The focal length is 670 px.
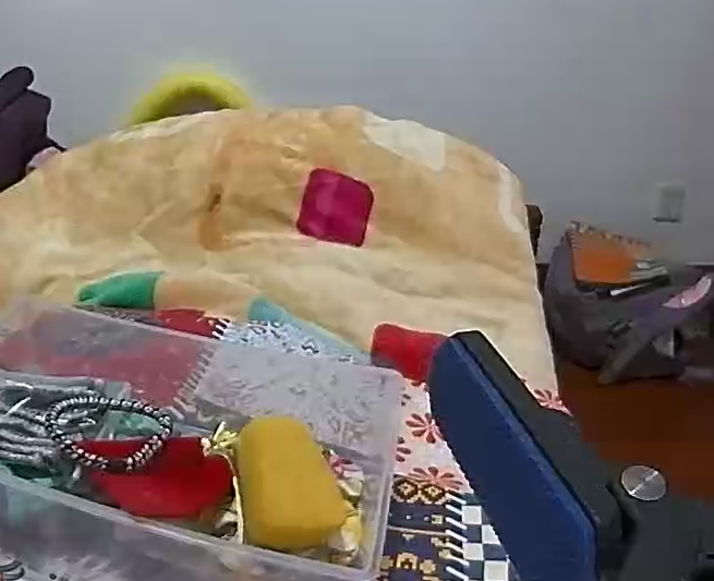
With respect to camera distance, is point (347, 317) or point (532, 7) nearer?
point (347, 317)

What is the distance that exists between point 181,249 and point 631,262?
3.600ft

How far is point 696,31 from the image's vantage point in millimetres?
1496

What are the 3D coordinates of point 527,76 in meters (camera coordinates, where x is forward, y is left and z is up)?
(1.561, -0.436, 0.488)

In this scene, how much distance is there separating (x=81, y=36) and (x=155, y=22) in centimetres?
20.6

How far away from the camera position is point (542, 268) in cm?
174.3

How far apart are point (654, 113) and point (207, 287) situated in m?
1.400

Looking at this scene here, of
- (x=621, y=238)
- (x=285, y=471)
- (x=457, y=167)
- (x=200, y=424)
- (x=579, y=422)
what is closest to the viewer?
(x=285, y=471)

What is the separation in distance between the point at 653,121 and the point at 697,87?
158 mm

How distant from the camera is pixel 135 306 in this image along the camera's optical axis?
0.655 metres

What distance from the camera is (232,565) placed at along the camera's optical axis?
0.915ft

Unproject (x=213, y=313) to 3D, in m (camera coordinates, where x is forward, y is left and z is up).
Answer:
(0.622, 0.133, -0.022)

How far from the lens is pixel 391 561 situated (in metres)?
0.369

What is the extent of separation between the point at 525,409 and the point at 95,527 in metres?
0.240

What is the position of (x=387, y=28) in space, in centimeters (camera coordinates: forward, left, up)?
(150.7, -9.2, 60.0)

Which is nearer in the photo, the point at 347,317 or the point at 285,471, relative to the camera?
the point at 285,471

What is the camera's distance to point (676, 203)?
1721 millimetres

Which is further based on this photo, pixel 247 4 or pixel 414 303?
pixel 247 4

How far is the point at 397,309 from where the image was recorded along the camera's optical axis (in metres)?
0.724

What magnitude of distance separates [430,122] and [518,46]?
0.951 ft

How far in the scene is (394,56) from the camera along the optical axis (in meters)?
1.540

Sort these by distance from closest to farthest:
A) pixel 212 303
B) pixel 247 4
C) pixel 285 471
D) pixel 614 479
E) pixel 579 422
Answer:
pixel 614 479 < pixel 285 471 < pixel 212 303 < pixel 579 422 < pixel 247 4

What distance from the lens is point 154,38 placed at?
59.62 inches
